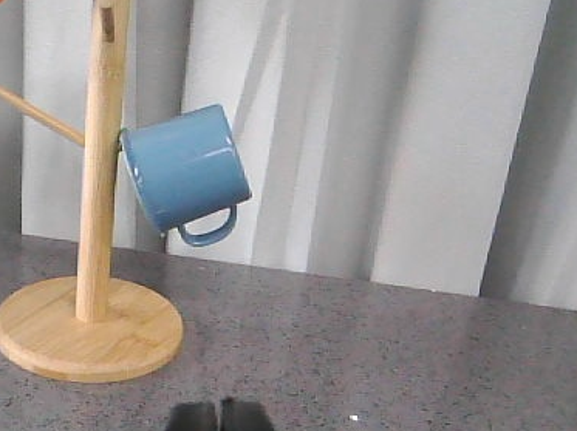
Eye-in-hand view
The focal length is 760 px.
### If you packed items into a bag while scanning the picture left to right, would the cup go in after the wooden mug tree?
Yes

### Shove the cup toward the wooden mug tree: does it go left or right in this picture?
Left

### Scanning upward from the bottom edge of the image, which of the cup or the wooden mug tree do you hit last?
The cup

